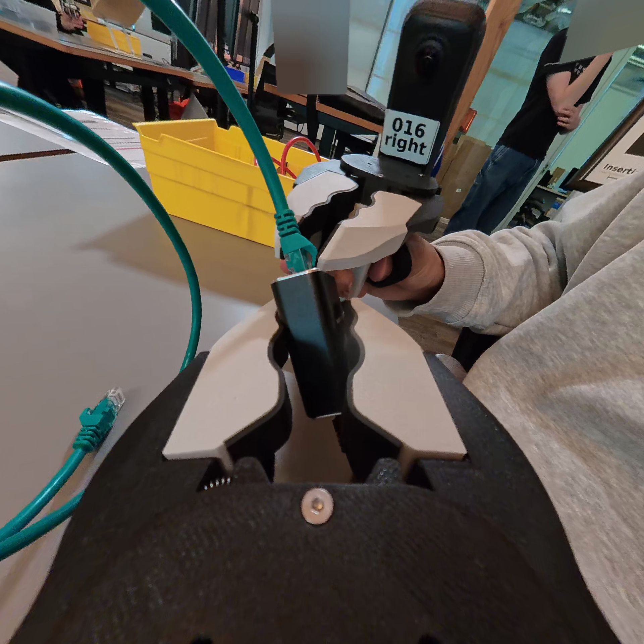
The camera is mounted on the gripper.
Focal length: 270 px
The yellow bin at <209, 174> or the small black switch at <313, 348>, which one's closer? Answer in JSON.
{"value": "small black switch"}
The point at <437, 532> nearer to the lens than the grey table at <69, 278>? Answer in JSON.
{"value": true}
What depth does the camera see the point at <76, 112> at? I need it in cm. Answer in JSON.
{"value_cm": 61.2}
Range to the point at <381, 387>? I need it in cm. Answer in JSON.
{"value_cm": 7.9}
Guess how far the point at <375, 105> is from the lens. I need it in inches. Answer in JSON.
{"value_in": 54.4}
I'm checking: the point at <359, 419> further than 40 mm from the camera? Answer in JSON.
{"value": true}
